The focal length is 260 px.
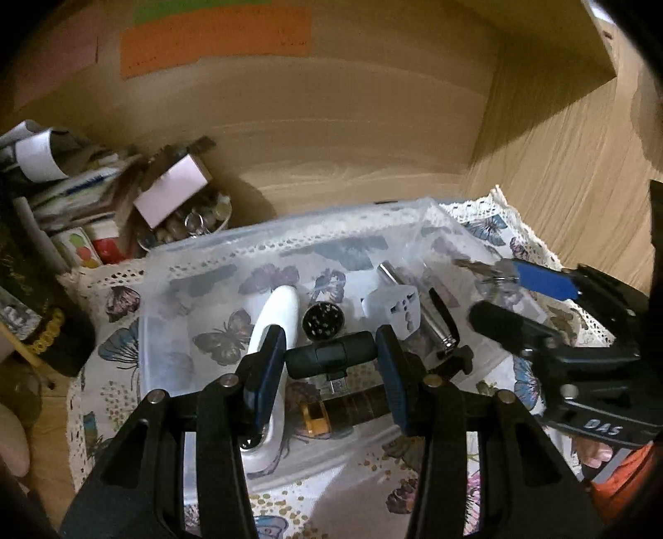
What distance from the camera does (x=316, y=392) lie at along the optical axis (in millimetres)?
166

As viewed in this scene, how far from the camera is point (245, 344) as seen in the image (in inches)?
7.35

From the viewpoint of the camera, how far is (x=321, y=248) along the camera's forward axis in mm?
273

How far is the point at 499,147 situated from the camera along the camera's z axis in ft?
1.06

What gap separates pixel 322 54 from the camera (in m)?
0.21

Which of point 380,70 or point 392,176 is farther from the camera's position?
point 392,176

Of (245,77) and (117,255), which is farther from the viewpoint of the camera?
(245,77)

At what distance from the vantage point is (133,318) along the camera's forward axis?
0.17 meters

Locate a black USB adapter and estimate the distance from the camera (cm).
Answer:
[327, 359], 11.2 cm

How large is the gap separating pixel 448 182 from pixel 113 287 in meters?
0.52

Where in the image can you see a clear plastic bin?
(173, 265)

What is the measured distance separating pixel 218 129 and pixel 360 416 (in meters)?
0.30

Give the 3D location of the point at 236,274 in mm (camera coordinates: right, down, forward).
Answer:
(-92, 7, 236)

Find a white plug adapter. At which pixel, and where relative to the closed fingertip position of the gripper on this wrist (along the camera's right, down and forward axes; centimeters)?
[394, 307], offset (4.6, -0.6, 5.0)

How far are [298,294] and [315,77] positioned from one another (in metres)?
0.24

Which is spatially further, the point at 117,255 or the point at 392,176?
the point at 392,176

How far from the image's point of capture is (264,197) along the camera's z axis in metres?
0.32

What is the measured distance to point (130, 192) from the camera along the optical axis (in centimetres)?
17.1

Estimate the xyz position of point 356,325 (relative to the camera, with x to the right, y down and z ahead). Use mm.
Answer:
(21, 49, 212)

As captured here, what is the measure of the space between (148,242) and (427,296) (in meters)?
0.28
